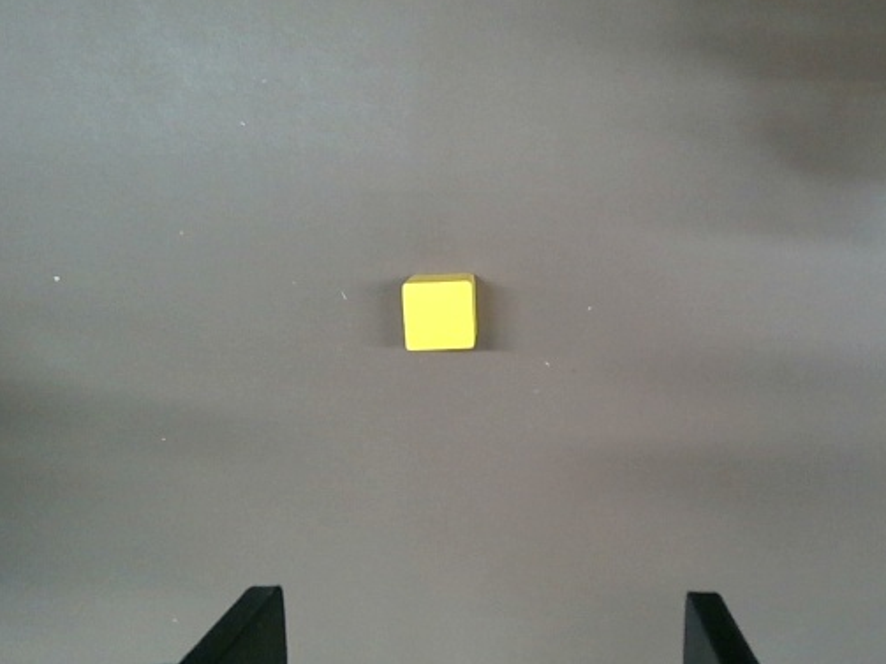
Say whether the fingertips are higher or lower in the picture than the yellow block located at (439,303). The fingertips are lower in the picture.
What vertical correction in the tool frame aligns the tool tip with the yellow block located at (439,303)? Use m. Go 0.062 m up.
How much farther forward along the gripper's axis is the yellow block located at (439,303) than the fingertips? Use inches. Something like 13.1 in.
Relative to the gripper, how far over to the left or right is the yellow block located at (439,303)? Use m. Just about 0.055 m left.
